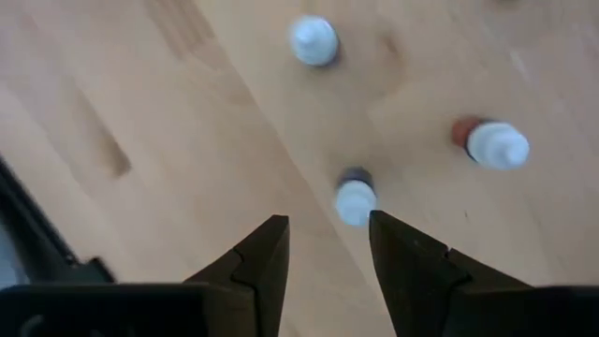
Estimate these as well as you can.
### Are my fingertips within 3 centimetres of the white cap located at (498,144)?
Nope.

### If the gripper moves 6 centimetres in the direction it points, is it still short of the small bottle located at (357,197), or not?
Nope.

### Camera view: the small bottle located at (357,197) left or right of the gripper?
Right.

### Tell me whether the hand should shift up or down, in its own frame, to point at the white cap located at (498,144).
Up.

